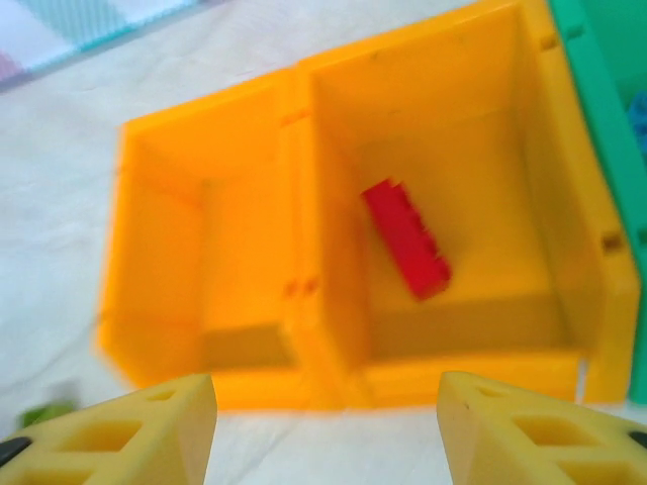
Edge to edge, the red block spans 2 centimeters.
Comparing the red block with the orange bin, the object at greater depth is the orange bin.
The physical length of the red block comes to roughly 7 centimeters.
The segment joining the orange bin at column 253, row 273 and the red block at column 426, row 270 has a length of 12 centimeters.
